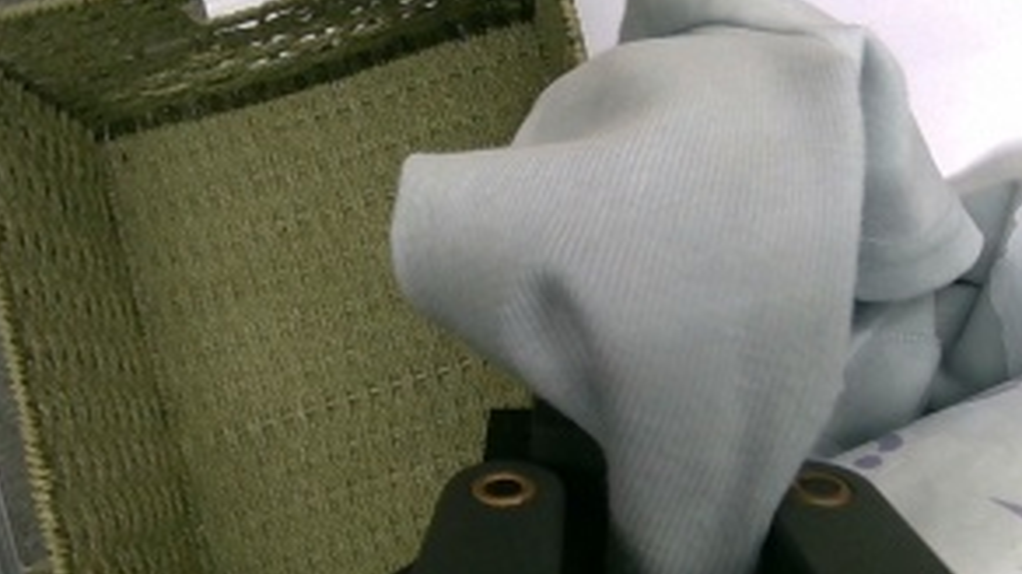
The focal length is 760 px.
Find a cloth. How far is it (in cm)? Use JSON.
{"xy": [649, 250], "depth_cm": 7.4}
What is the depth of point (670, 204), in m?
0.074
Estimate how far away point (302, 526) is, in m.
0.406
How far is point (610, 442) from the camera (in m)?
0.078
